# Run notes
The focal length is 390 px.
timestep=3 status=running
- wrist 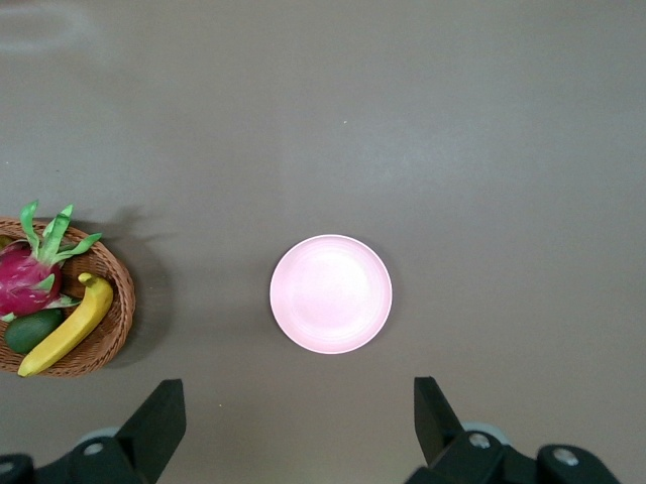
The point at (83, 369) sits 0.611 meters from the camera.
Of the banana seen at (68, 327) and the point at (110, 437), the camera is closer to the point at (110, 437).
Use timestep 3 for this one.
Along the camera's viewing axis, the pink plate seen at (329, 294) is 0.643 meters out.
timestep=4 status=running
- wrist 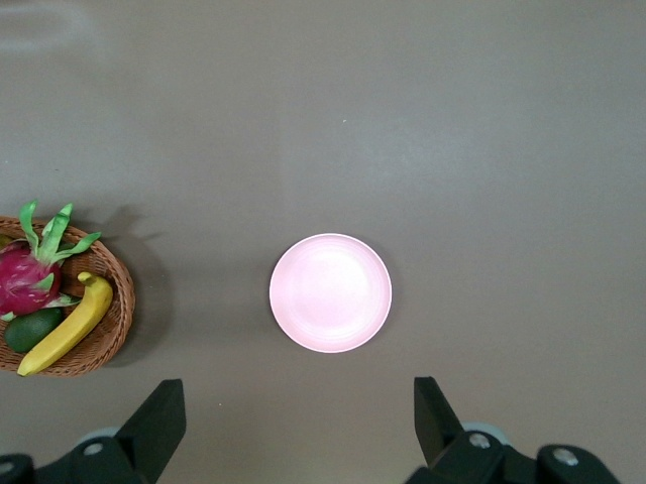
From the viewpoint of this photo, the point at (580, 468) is 0.091 meters away.
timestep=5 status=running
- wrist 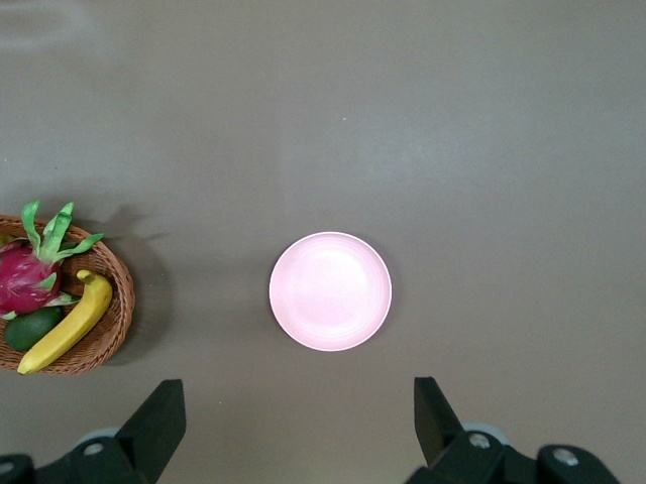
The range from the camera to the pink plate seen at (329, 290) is 0.645 meters.
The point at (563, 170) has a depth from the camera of 0.621 meters.
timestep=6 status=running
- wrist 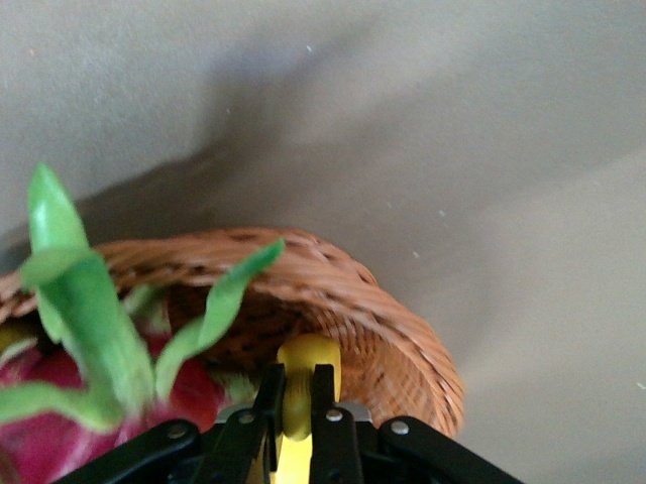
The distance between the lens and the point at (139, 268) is 0.143 meters.
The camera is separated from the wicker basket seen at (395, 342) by 0.164 meters.
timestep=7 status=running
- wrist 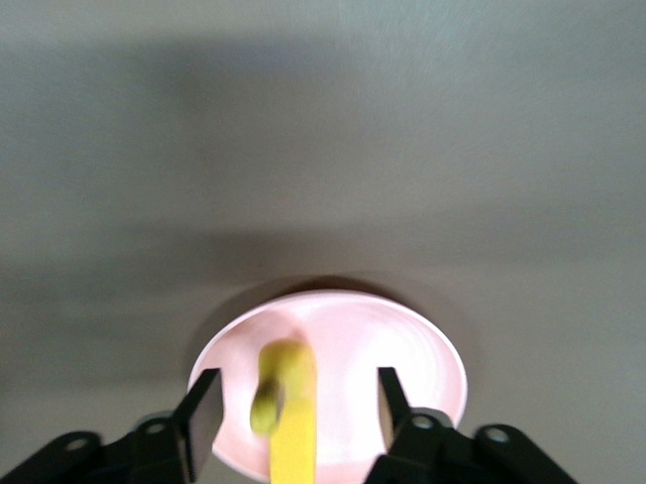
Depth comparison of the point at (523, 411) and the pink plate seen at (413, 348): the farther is the point at (523, 411).
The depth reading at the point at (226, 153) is 0.216 meters.
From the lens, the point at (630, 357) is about 0.290 meters away.
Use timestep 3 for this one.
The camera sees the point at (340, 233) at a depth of 0.641 meters.
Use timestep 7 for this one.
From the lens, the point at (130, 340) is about 0.271 meters away.
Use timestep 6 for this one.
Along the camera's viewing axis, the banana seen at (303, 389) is 0.146 meters out.
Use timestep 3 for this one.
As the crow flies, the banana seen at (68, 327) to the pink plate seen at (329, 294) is 0.413 meters.
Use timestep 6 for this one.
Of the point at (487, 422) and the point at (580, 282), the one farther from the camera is the point at (487, 422).
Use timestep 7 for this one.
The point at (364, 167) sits 0.221 meters from the camera.
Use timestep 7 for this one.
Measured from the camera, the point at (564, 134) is 0.216 meters away.
